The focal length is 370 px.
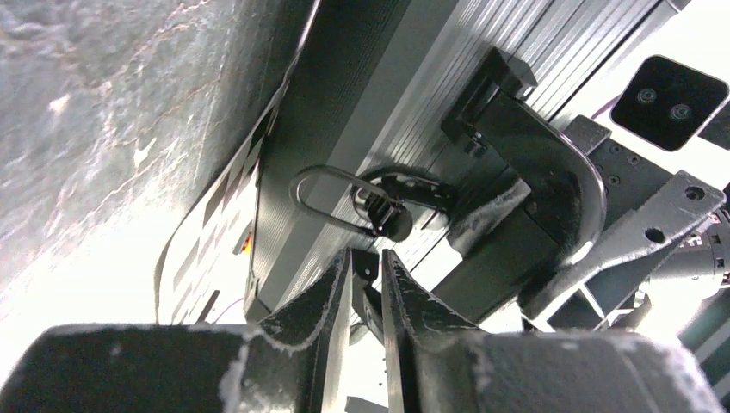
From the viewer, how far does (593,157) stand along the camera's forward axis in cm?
20.0

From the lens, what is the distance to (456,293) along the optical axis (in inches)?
6.30

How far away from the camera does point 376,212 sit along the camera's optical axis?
0.558 ft

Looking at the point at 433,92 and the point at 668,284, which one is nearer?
the point at 433,92

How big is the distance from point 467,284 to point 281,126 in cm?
21.6

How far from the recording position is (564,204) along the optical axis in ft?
0.421

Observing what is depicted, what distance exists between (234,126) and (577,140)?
0.618ft

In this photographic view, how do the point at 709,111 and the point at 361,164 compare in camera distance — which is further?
the point at 709,111

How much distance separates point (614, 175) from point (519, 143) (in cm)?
10.0

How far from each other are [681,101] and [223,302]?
0.711 metres

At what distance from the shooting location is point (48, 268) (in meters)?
0.092

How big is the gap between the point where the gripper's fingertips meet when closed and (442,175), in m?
0.053

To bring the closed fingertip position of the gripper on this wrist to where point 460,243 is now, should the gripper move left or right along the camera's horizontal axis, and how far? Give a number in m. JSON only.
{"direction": "right", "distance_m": 0.039}

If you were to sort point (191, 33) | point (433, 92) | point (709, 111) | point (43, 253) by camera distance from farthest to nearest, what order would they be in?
1. point (709, 111)
2. point (433, 92)
3. point (191, 33)
4. point (43, 253)

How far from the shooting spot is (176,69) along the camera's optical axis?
0.109m

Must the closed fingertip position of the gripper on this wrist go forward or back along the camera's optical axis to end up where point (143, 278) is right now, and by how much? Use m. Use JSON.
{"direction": "forward", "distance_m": 0.029}

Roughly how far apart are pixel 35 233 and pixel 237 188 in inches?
9.94

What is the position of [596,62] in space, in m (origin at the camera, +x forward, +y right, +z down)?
(0.149, 0.091, -0.059)

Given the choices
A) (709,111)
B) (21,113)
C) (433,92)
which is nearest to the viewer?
(21,113)

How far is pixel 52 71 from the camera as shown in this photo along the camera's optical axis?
0.211ft

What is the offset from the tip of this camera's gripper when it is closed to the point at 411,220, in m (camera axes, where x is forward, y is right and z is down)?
(0.020, 0.021, -0.013)

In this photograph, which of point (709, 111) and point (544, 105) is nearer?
point (544, 105)

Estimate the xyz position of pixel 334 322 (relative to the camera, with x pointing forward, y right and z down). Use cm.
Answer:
(8.0, -0.8, 2.5)

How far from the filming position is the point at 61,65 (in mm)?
65

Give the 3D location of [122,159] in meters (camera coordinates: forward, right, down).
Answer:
(0.103, -0.069, -0.013)

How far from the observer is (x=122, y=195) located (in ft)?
0.373

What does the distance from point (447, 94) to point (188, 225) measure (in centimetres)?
16.8
